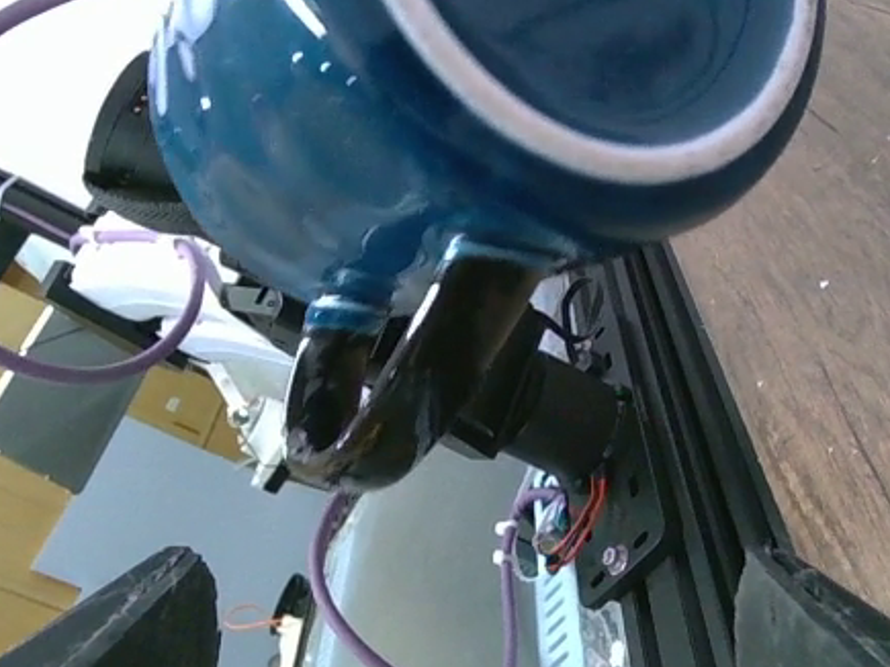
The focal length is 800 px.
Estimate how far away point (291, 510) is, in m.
3.975
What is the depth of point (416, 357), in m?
0.108
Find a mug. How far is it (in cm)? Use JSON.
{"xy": [471, 58], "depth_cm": 8.5}
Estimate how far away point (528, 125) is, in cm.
8.7
